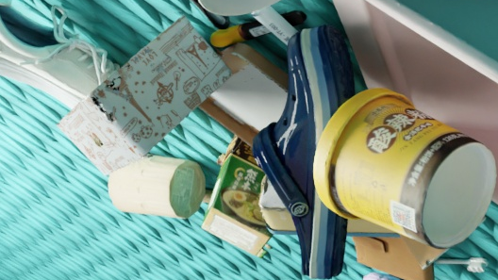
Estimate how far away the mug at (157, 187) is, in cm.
118.7
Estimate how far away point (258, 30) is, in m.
0.83
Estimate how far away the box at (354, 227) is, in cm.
93.4
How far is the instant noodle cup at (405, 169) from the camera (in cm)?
72.8
